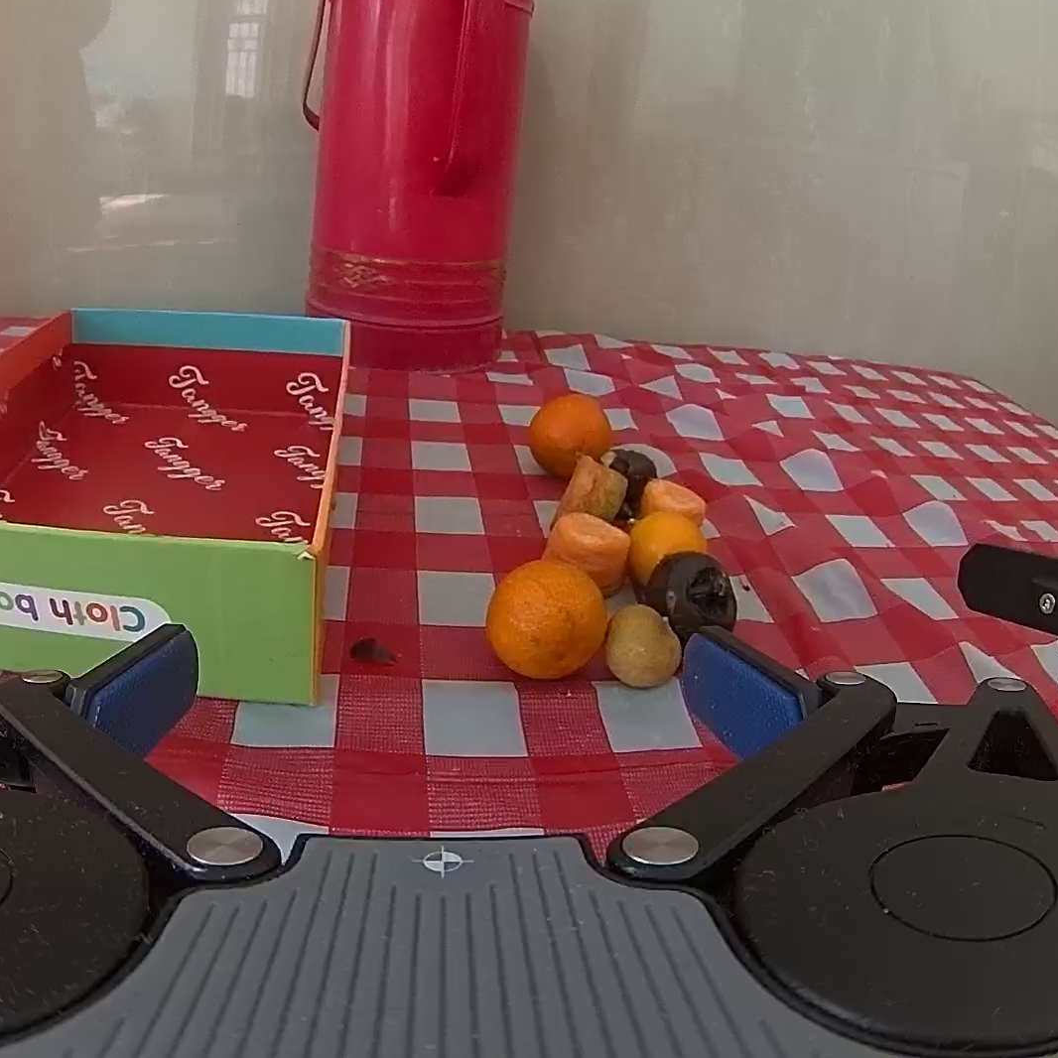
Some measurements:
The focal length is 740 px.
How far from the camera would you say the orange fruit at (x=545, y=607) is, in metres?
Approximately 0.223 m.
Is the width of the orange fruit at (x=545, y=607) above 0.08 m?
No.
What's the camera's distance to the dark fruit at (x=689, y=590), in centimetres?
Approximately 24.3 cm.
